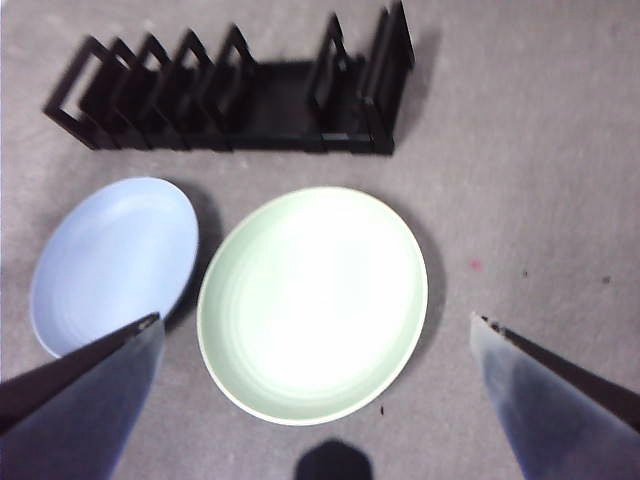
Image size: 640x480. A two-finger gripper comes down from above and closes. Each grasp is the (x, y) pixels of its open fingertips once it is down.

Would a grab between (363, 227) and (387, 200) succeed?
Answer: Yes

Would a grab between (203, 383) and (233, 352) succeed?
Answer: Yes

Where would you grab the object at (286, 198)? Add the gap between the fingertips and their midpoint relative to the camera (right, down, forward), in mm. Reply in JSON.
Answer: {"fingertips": [[364, 229], [388, 199]], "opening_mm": 34, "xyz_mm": [43, -21, 396]}

